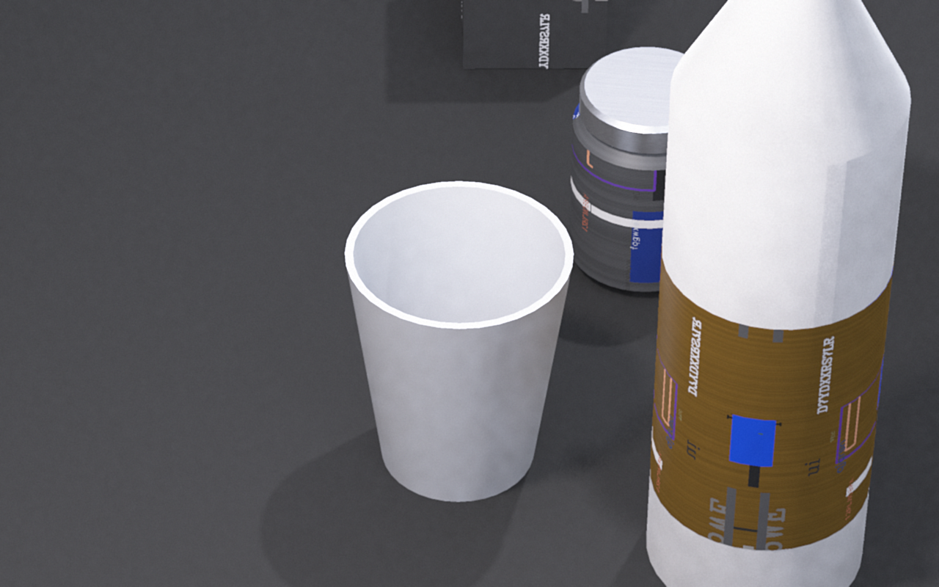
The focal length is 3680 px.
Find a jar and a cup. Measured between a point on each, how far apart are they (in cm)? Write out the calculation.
Jar: pixel (621, 167), depth ≈ 157.0 cm
Cup: pixel (452, 374), depth ≈ 146.0 cm
Offset in the image plane ≈ 11.2 cm
Depth offset = 157.0 − 146.0 = 11.0 cm
Total distance = √(offset in the image plane² + depth offset²) = √(11.2² + 11.0²) = 15.7 cm
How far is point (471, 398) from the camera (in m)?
1.472
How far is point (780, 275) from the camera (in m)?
1.351
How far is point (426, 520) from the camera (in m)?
1.511
